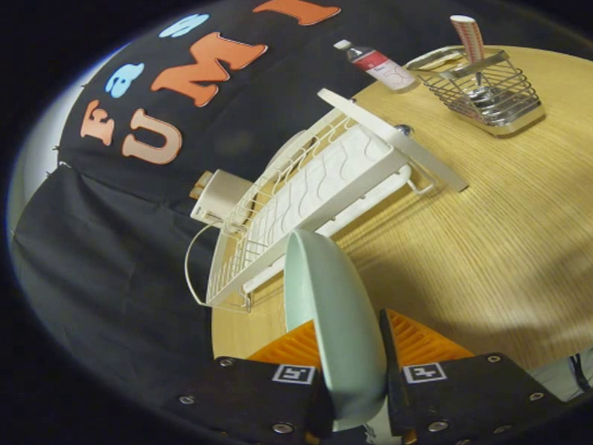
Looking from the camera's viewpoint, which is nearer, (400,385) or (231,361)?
(400,385)

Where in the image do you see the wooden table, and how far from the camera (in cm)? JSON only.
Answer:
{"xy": [538, 214], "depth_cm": 9.7}

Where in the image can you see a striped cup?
[467, 36]

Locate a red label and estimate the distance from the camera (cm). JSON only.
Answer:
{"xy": [378, 60], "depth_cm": 32.3}

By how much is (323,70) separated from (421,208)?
25.18 inches

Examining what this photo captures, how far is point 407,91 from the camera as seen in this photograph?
1.126 feet

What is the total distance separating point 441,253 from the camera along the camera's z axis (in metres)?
0.158

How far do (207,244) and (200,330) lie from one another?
0.447m

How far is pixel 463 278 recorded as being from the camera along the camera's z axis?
0.132m

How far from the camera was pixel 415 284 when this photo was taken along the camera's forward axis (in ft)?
0.551

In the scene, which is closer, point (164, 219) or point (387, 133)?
point (387, 133)

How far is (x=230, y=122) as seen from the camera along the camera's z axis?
755 millimetres

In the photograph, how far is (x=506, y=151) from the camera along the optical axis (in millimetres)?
133

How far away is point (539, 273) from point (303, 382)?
14.2cm

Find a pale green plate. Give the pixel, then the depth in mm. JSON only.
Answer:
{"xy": [335, 317], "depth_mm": 87}

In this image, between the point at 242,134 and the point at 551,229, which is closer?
the point at 551,229

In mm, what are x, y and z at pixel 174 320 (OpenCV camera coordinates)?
(-557, 461, 877)

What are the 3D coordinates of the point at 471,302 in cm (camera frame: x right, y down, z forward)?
(11.0, 6.0, 11.9)

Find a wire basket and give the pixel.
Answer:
[490, 95]

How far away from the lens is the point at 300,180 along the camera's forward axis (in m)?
0.432

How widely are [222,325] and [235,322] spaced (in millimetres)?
138

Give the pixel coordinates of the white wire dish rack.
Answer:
(315, 198)

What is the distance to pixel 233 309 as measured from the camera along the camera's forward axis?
456 millimetres
